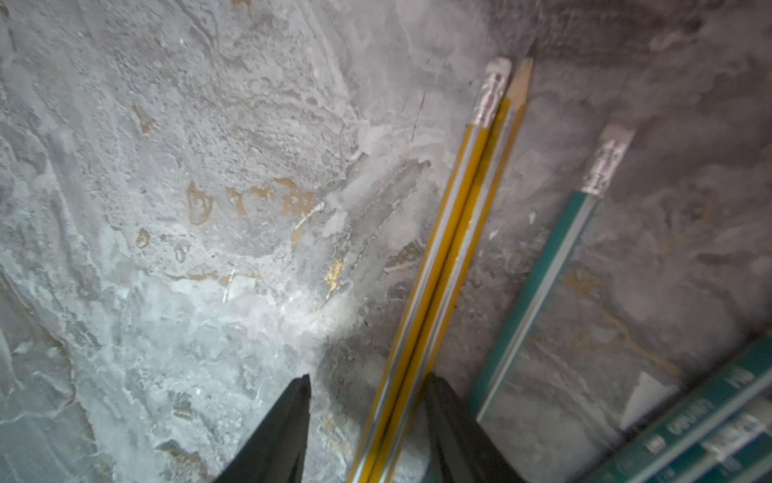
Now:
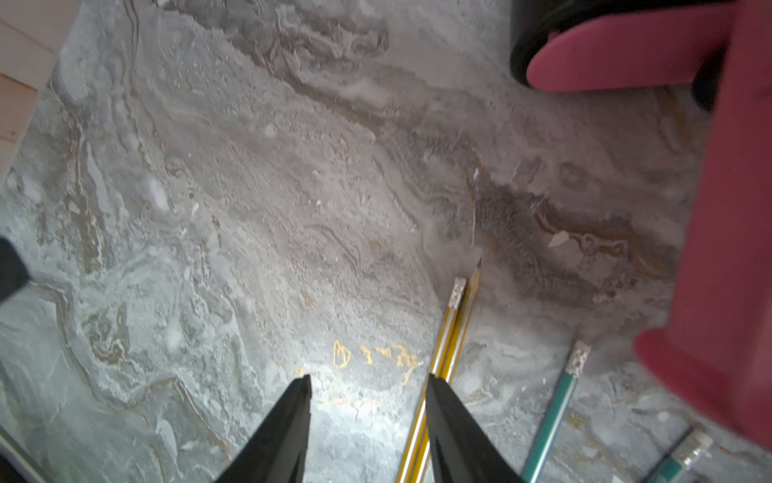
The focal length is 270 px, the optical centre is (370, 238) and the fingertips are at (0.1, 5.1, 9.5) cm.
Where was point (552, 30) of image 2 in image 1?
out of view
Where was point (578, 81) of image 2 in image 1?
out of view
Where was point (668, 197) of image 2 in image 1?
out of view
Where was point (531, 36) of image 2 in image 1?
out of view
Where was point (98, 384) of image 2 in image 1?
out of view
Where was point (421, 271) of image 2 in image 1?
[319, 39]
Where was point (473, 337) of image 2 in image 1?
[408, 152]
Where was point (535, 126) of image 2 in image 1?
out of view
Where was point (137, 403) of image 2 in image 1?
out of view
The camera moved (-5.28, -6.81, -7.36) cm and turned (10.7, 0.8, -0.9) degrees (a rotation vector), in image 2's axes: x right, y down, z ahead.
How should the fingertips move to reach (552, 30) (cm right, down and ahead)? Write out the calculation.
In image 1: out of view, so can't triangulate
Depth ~ 14.1 cm
Right of the camera ~ 9.6 cm
Down from the camera ~ -10.1 cm
Offset = (right, down, depth) - fingertips = (9.6, -10.1, 14.1) - (0.1, 5.1, 9.5) = (9.5, -15.2, 4.6) cm
Is that point where the fingertips would close? no
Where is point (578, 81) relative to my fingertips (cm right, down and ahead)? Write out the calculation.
In image 1: out of view, so can't triangulate
Depth ~ 15.9 cm
Right of the camera ~ 12.3 cm
Down from the camera ~ -8.6 cm
Offset = (right, down, depth) - fingertips = (12.3, -8.6, 15.9) - (0.1, 5.1, 9.5) = (12.2, -13.7, 6.4) cm
Is that point where the fingertips would close? no
